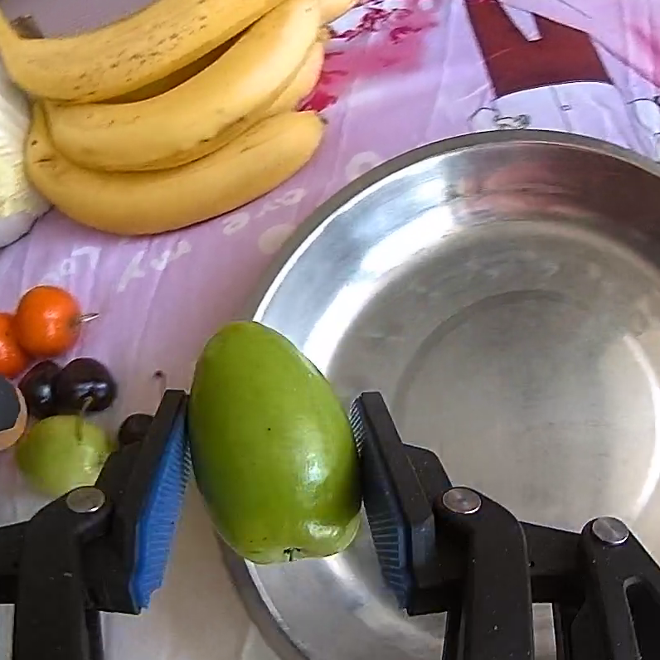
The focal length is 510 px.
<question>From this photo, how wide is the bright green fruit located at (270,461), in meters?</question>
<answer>0.035</answer>
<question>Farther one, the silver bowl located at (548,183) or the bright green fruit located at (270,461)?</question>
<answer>silver bowl</answer>
